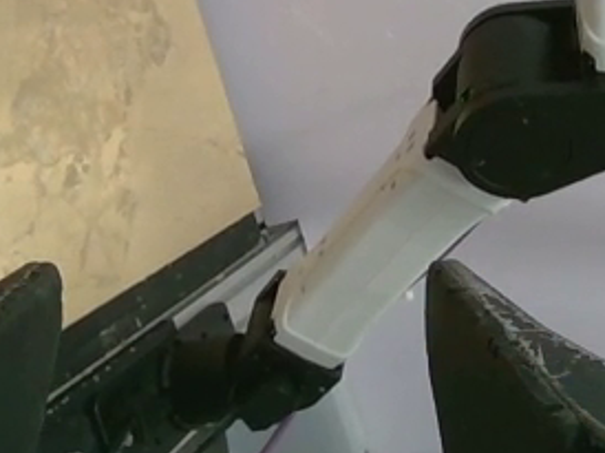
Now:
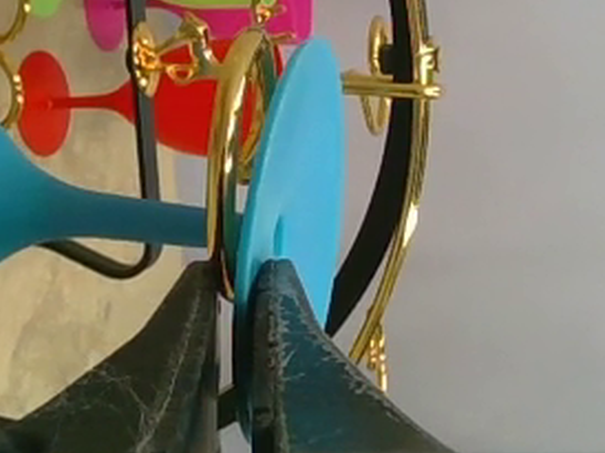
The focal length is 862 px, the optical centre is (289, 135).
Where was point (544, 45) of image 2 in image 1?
out of view
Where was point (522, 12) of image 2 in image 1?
out of view
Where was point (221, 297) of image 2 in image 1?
on the gripper
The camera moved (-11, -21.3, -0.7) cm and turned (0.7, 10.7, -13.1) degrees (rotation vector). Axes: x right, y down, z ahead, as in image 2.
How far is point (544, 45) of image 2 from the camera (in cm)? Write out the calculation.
Match in image 1: out of view, so can't triangulate
Depth ≈ 79.8 cm
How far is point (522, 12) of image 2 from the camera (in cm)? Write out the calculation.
Match in image 1: out of view, so can't triangulate
Depth ≈ 80.1 cm
